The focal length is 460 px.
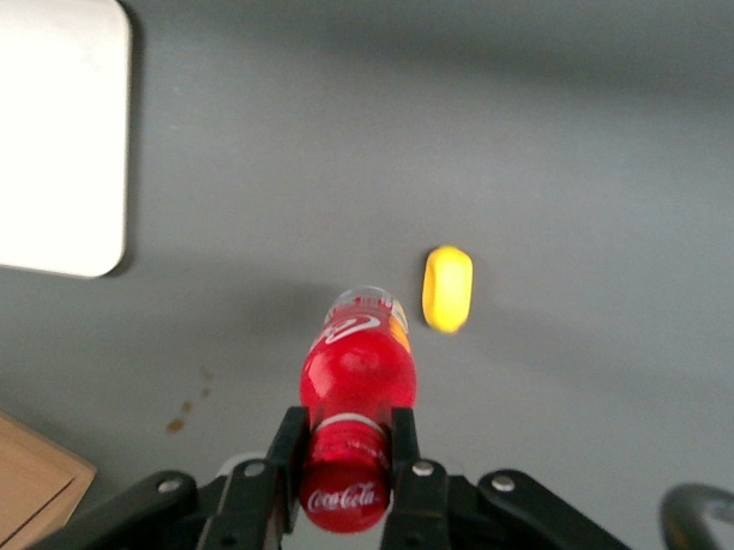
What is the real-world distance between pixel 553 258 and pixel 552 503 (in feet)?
1.31

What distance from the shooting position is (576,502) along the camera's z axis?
1.678ft

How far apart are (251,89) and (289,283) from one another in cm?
19.0

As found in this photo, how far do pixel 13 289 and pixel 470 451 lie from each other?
515 millimetres

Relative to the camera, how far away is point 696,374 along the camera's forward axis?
477mm

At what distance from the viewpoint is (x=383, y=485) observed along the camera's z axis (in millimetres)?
127

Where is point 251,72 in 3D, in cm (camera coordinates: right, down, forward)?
(-10.8, -19.0, 43.2)

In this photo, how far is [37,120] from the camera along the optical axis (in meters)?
0.45

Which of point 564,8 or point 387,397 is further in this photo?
point 564,8

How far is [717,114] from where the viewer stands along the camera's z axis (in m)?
0.42

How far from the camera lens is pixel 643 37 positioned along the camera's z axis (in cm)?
41.4

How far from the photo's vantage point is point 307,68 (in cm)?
43.0

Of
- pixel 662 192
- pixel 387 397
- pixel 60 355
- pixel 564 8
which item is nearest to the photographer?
pixel 387 397

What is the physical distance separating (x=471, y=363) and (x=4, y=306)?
496 mm

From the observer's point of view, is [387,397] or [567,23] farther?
[567,23]

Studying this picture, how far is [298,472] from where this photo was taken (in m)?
0.14

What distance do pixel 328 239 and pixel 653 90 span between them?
336 mm

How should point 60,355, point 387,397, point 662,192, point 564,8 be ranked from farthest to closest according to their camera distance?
1. point 60,355
2. point 662,192
3. point 564,8
4. point 387,397

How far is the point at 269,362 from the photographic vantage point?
1.605 feet

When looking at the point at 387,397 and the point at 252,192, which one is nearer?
the point at 387,397

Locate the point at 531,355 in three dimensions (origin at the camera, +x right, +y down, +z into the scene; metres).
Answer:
(0.172, 0.084, 0.478)

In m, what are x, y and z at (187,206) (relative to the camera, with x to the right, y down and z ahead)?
(-0.178, -0.068, 0.460)

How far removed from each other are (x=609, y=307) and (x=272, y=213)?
35.3cm
